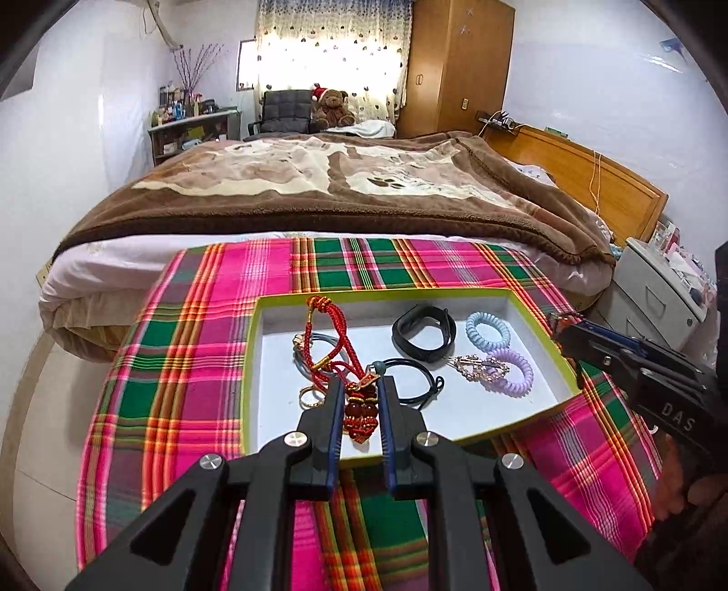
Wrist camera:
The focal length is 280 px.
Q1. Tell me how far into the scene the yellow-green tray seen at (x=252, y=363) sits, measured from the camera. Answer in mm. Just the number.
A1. 203

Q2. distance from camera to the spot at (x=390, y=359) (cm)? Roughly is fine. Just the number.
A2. 24

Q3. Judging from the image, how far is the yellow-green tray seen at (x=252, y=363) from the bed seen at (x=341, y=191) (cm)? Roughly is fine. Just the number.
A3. 61

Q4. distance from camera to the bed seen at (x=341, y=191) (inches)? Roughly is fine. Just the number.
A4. 27

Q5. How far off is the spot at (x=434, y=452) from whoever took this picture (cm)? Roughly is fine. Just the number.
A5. 7

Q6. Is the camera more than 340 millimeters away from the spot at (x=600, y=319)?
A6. yes

